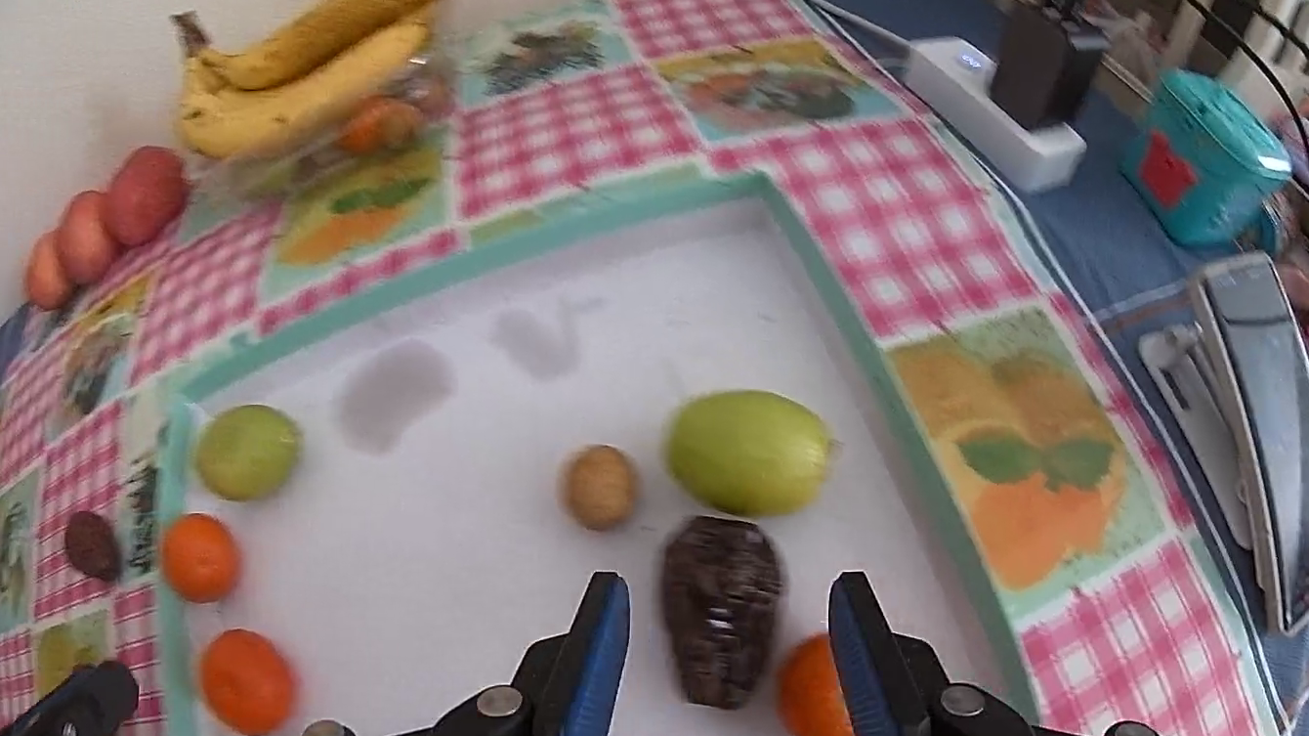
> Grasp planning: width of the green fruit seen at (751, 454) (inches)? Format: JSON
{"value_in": 1.9}
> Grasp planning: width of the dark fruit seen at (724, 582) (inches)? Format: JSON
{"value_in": 1.2}
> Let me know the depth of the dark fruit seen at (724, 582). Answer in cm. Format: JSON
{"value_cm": 15.6}
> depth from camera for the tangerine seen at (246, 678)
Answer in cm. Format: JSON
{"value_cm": 14.0}
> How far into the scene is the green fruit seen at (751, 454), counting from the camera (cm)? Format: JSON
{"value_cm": 16.8}
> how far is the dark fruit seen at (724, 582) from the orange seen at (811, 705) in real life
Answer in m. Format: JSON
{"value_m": 0.041}
